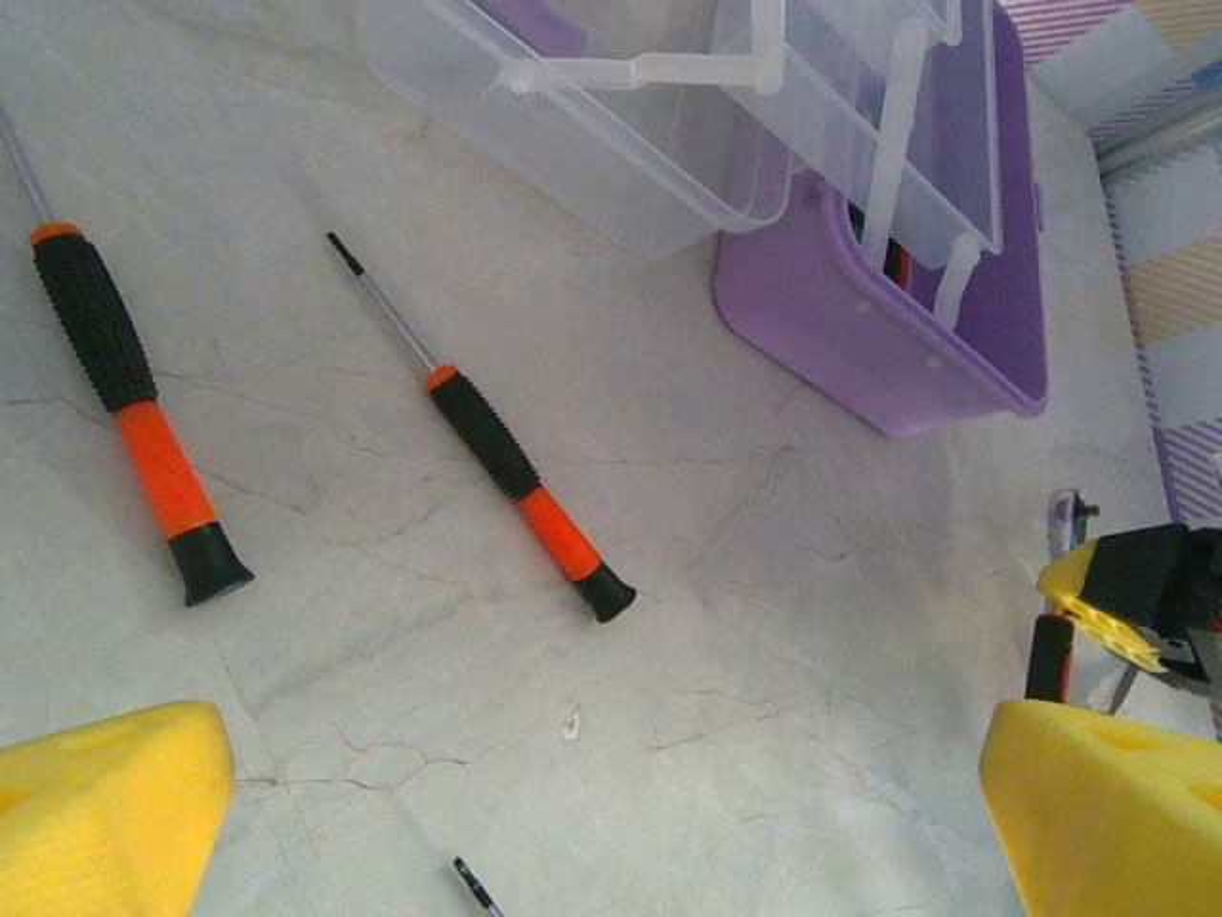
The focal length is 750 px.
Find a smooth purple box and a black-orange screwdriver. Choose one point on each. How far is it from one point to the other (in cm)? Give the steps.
Smooth purple box: pixel (795, 287), depth ≈ 28.4 cm
Black-orange screwdriver: pixel (461, 402), depth ≈ 22.5 cm
Gap across the image ≈ 12.5 cm
Depth gap = 28.4 - 22.5 = 5.9 cm
Distance = √(gap across the image² + depth gap²) = √(12.5² + 5.9²) = 13.8 cm
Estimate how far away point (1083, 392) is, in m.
0.56
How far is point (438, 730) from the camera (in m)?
0.21
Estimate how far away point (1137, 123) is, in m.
0.73
